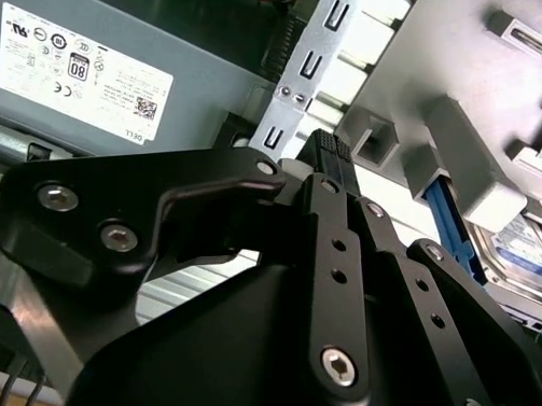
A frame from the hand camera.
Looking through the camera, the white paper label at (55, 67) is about 20 centimeters away.
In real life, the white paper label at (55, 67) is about 8 centimeters long.
